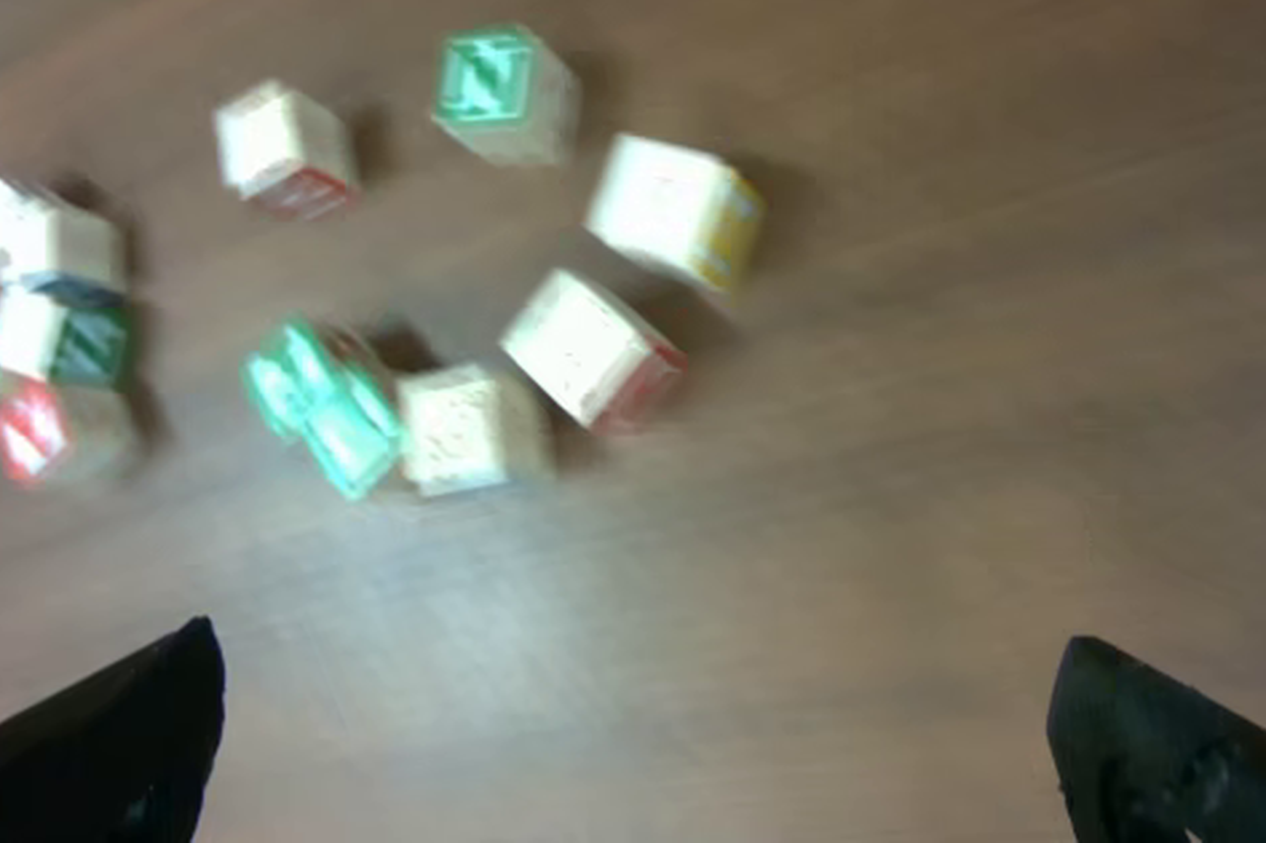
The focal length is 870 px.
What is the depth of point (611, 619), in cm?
25.1
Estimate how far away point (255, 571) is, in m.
0.302
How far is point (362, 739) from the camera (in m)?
0.275
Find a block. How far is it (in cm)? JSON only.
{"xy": [582, 346], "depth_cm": 23.5}
